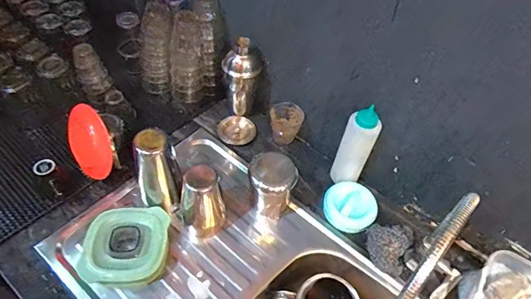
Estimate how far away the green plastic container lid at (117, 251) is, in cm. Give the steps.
Edge pixels: (81, 245), (169, 245)
Real size ~ 15.2 cm
Size in the image = 169 - 81 = 88 px
Focal length ~ 390 px
Depth = focal length * real size / size in the image = 390 * 15.2 / 88 = 67.4 cm
